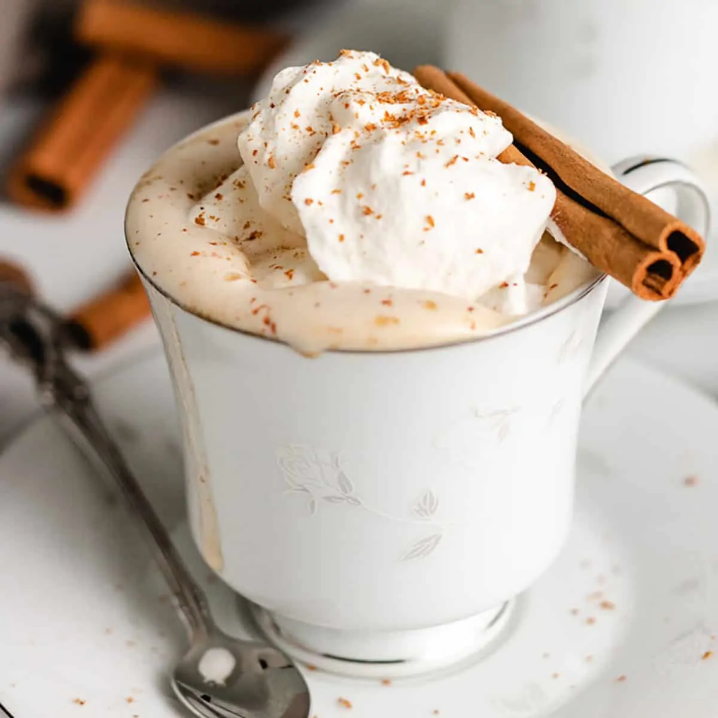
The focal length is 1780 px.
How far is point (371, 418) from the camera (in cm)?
28.2
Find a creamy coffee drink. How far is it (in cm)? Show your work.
Pixel: (352, 216)
Opposite edges: (130, 201), (596, 273)
Span in the image = sqrt((596 - 130)^2 + (273 - 201)^2) = 472 px
Real span ≈ 7.5 cm
Distance = focal length * real span / span in the image = 1780 * 7.5 / 472 = 28.3 cm
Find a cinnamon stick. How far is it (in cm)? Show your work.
Pixel: (591, 222)
Opposite edges: (419, 67), (672, 294)
Span in the image = sqrt((672 - 419)^2 + (294 - 67)^2) = 340 px
Real span ≈ 5.4 cm
Distance = focal length * real span / span in the image = 1780 * 5.4 / 340 = 28.3 cm
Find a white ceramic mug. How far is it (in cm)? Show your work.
Pixel: (390, 469)
Opposite edges: (200, 550), (704, 227)
Span in the image = sqrt((704 - 200)^2 + (550 - 227)^2) = 599 px
Real span ≈ 10.0 cm
Distance = focal length * real span / span in the image = 1780 * 10.0 / 599 = 29.7 cm
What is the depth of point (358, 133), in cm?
28.7
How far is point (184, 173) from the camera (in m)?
0.316
